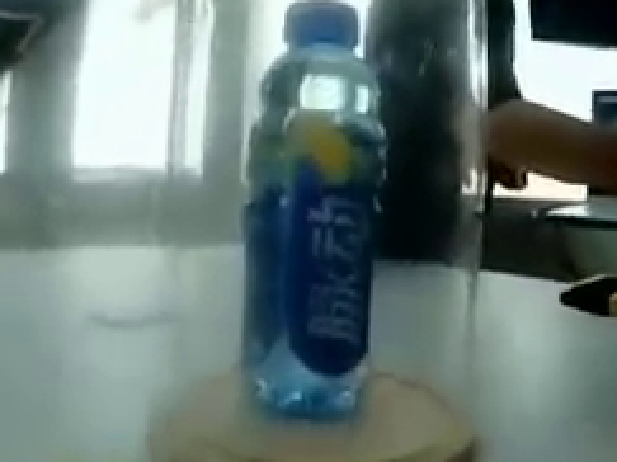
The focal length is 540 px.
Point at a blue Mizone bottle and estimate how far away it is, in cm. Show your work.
Pixel: (318, 133)
Edges: (250, 208), (374, 212)
Size in the image = √((374 - 250)² + (212 - 208)²) = 124 px
Actual size ≈ 6.0 cm
Distance from the camera = focal length × actual size / size in the image = 540 × 6.0 / 124 = 26.1 cm
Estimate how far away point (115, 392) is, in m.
0.328
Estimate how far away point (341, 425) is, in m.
0.261
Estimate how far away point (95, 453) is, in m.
0.241
